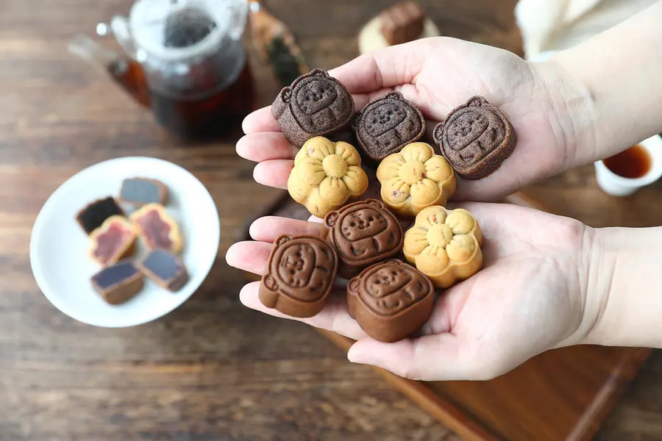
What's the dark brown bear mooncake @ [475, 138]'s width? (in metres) 0.044 m.
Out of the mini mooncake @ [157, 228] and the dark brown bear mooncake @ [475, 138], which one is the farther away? The mini mooncake.
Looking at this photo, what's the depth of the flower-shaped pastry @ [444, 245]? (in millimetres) 452 mm.
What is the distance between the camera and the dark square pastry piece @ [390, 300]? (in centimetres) 43.9 cm.
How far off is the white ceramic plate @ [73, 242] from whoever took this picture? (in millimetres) 555 mm.
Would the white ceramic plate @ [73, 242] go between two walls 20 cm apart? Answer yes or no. Yes.
